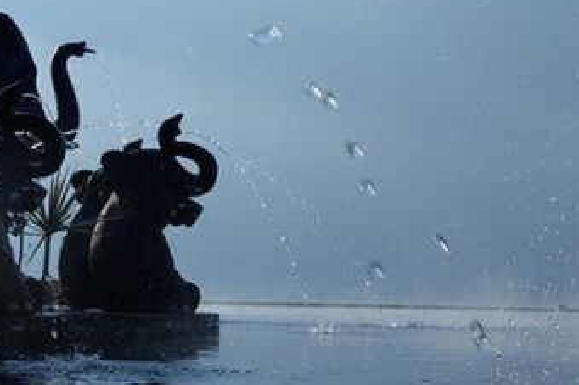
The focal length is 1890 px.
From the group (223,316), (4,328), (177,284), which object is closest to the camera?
(4,328)

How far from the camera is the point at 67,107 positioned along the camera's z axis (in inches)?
734

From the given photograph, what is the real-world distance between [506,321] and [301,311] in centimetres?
799

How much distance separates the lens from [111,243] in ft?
64.7

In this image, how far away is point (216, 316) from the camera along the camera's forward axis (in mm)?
21415

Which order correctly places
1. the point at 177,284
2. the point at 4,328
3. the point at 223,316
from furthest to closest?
the point at 223,316
the point at 177,284
the point at 4,328

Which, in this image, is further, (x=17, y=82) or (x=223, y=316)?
(x=223, y=316)

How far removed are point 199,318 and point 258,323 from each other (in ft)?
49.7

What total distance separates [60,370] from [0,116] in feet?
12.3

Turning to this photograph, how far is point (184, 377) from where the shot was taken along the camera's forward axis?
45.3ft

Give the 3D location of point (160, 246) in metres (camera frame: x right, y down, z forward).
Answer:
(-1.36, 0.57, 19.97)

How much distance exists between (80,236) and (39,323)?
207 inches

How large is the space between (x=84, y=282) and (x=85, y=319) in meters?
3.53

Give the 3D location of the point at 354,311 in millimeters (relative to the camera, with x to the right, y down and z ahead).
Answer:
(1946, 3588, 57621)

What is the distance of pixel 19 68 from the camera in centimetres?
1900

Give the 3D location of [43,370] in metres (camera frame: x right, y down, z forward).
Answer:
(-1.79, 1.29, 13.78)

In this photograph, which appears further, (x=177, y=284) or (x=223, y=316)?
(x=223, y=316)

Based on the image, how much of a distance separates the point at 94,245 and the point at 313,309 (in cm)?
3942

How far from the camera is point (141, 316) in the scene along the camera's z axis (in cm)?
1851

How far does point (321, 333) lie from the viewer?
29361 mm

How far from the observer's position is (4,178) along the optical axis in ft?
52.3

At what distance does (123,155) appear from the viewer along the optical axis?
19694 millimetres
